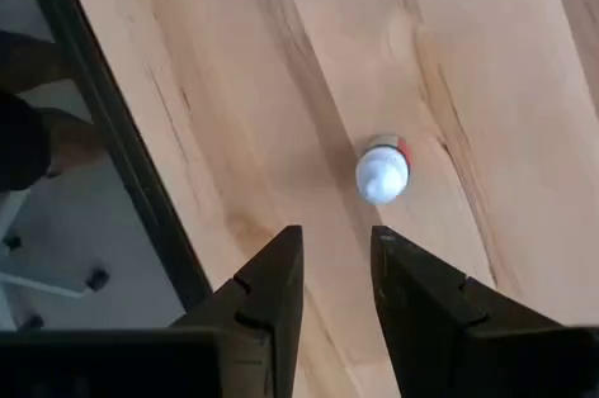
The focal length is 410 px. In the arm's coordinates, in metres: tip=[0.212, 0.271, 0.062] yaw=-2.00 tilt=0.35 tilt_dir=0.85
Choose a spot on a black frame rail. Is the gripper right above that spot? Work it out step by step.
Black frame rail: at (104, 119)
Where the gripper would land: (361, 208)
Error right in the picture ≈ -0.134 m
Error up in the picture ≈ 0.018 m
Picture right, in the arm's axes = (cos(yaw), sin(yaw)) = (cos(-2.00), sin(-2.00)) = (-0.416, -0.909)
Picture up, in the arm's axes = (-sin(yaw), cos(yaw)) = (0.909, -0.416)
Move = error right · picture right + error up · picture up = -0.134 · (-0.416, -0.909) + 0.018 · (0.909, -0.416) = (0.072, 0.114) m
Goal = tip + move = (0.212, 0.271) + (0.072, 0.114) = (0.284, 0.385) m
Distance to move = √(0.072² + 0.114²) = 0.135 m
Lined up (within 0.02 m)? 0.135 ≥ 0.02, so no
